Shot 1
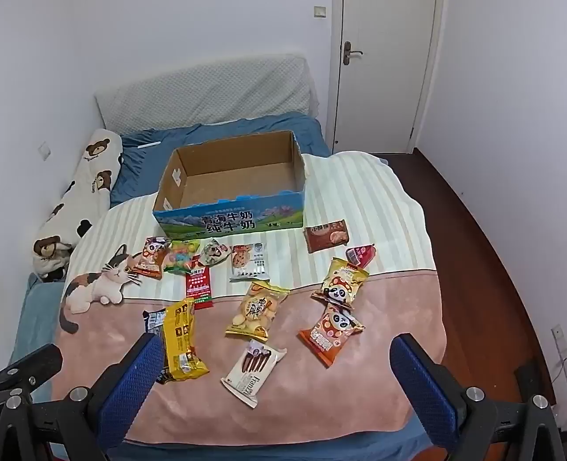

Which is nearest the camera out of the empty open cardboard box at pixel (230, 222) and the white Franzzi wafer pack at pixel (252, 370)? white Franzzi wafer pack
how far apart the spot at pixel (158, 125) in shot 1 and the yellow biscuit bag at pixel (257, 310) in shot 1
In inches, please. 69.4
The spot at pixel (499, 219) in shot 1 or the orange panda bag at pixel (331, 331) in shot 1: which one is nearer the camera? orange panda bag at pixel (331, 331) in shot 1
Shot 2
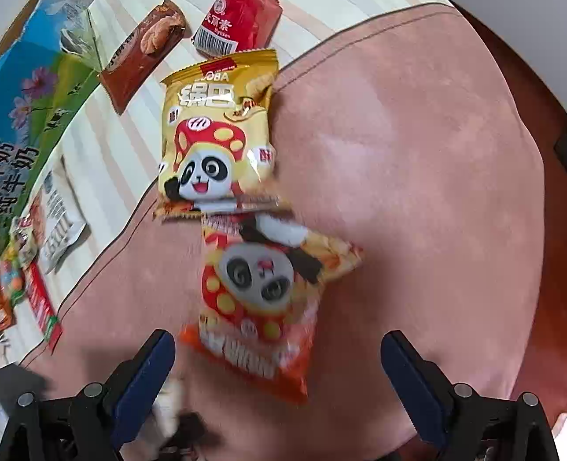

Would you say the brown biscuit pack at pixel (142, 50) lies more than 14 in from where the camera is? no
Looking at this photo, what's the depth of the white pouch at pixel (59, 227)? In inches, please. 7.5
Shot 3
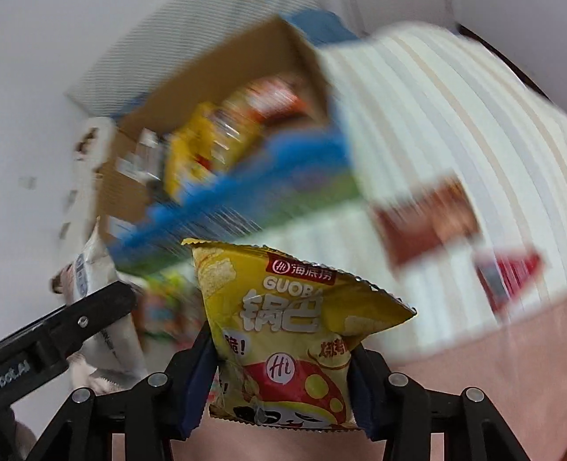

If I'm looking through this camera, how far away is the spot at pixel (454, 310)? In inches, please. 7.1
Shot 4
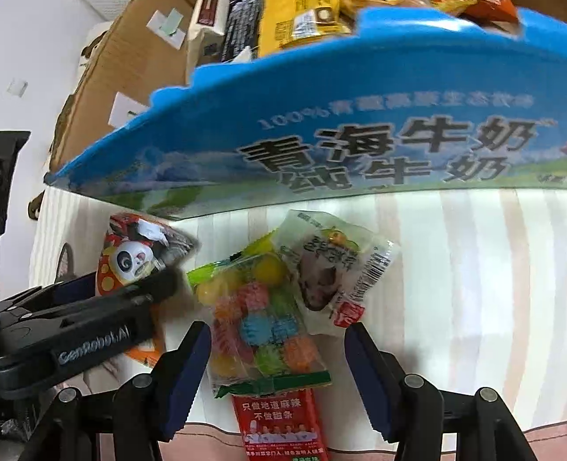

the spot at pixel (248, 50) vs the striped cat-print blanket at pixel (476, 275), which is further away spot at pixel (248, 50)
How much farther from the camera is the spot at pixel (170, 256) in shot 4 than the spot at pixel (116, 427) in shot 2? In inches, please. 5.5
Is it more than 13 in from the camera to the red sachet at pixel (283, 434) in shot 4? no
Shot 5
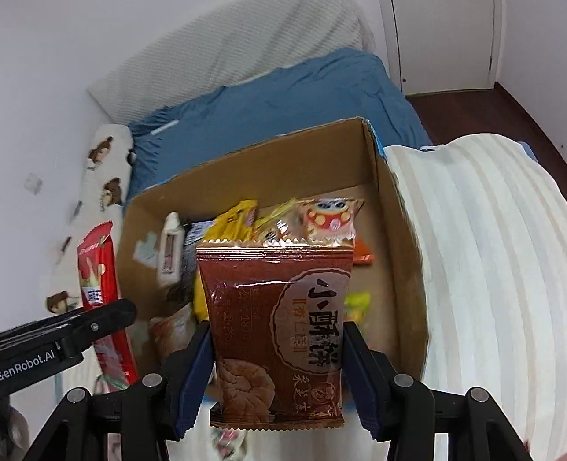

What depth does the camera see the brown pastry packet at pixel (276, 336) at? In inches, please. 4.1
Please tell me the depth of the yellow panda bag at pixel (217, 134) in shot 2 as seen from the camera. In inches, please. 5.8
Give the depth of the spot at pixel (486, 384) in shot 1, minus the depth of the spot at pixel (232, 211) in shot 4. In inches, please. 31.3
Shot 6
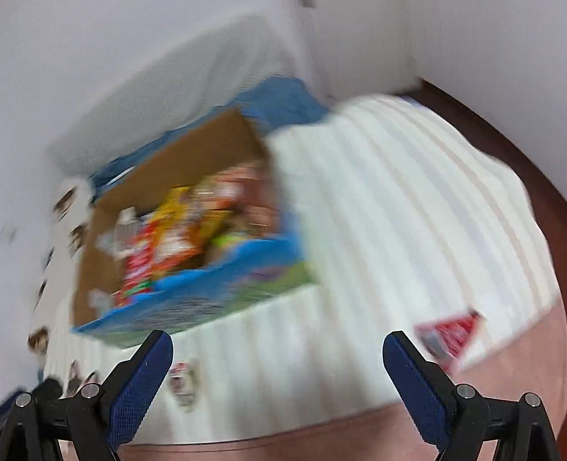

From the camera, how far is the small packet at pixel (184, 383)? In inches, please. 11.3
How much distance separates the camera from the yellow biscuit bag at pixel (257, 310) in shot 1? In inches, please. 20.0
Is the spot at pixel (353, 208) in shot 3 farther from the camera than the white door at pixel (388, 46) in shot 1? no
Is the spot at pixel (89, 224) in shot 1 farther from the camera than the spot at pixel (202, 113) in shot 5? no
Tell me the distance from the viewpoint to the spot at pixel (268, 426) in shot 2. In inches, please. 5.8
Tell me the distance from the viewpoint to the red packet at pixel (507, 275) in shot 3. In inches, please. 6.4
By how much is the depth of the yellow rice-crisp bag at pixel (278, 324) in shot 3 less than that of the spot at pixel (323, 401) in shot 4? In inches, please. 2.1
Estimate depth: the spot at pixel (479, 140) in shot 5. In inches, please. 12.1
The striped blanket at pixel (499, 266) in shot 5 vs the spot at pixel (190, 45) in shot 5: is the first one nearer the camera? yes
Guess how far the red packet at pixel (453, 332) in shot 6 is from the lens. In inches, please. 8.1
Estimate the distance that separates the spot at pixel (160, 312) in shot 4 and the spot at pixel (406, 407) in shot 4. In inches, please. 7.4
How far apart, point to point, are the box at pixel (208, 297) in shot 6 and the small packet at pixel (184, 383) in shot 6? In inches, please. 5.2
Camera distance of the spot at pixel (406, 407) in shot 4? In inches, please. 2.4
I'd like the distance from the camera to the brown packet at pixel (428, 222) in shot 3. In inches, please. 8.1
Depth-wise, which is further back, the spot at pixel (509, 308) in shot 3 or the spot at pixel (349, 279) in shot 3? spot at pixel (509, 308) in shot 3
